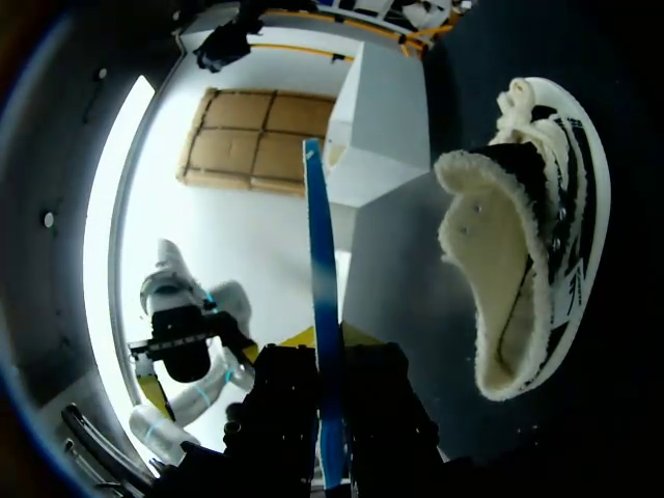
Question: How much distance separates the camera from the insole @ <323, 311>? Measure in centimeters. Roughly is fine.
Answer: 8 centimeters

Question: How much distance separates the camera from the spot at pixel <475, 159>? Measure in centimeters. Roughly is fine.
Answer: 7 centimeters

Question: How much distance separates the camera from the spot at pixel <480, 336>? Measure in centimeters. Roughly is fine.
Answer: 13 centimeters

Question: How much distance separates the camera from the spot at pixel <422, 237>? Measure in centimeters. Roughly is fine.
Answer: 33 centimeters

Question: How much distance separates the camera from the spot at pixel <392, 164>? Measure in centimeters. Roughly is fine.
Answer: 33 centimeters

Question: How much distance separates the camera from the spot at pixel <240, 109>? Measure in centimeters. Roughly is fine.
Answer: 129 centimeters

